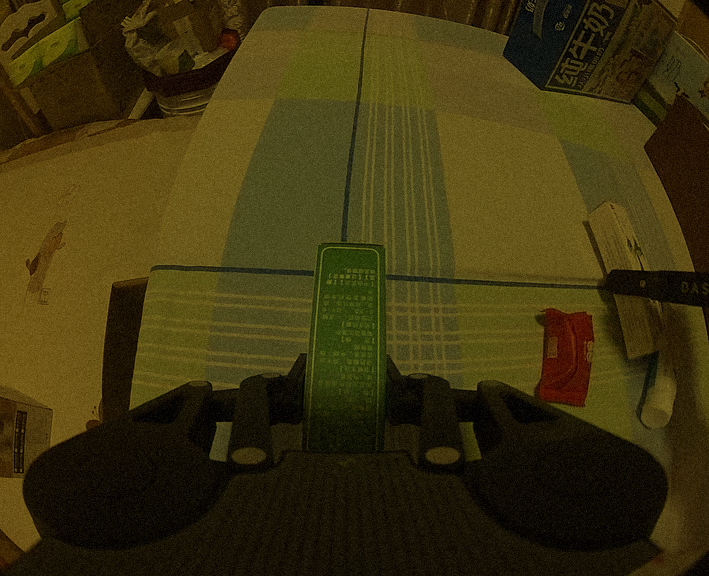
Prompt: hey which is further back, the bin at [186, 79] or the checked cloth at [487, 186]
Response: Farther: the bin

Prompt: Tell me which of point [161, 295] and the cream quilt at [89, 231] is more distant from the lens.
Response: The cream quilt at [89, 231] is the farther one.

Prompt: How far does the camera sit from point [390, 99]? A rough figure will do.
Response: Roughly 27 cm.

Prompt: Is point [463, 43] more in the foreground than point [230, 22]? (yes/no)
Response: yes

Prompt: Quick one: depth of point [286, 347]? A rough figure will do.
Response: Roughly 18 cm.

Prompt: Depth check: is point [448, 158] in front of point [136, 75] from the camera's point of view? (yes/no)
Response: yes

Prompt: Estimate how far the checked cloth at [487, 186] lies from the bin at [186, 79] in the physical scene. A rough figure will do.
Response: The distance is about 83 cm.

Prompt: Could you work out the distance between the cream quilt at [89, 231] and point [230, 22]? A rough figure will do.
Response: They're about 119 cm apart.

